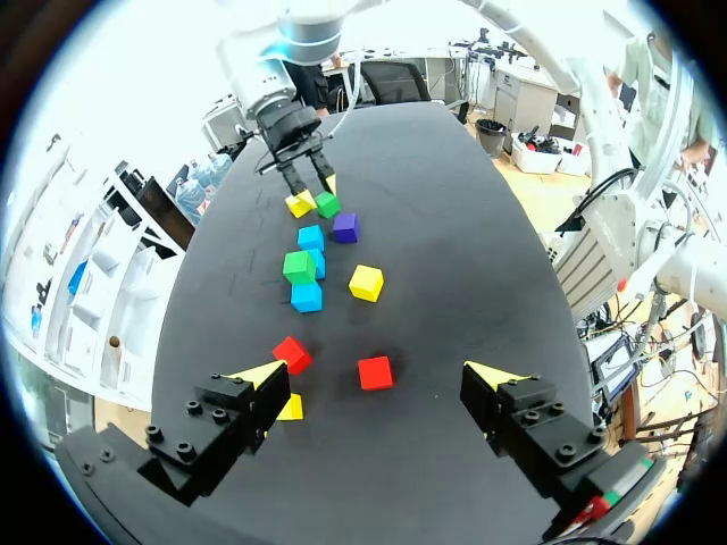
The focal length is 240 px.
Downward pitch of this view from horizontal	57 deg
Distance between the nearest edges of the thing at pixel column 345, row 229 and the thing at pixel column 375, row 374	6.9 in
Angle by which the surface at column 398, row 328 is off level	0 deg
